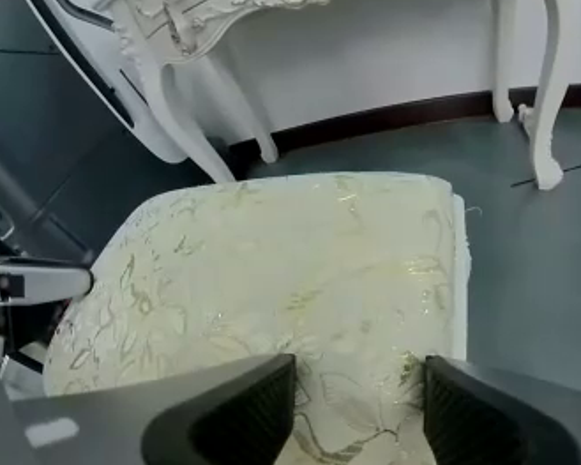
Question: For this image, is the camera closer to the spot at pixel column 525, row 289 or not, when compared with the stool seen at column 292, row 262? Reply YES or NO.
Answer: NO.

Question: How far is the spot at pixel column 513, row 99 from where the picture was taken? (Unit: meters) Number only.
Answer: 0.666

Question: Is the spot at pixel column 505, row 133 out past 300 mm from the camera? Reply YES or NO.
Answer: YES.

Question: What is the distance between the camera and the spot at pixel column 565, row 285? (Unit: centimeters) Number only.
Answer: 35.1

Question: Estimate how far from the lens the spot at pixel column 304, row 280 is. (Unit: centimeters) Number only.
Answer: 12.5

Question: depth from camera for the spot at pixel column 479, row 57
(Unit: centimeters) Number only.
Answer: 62.8

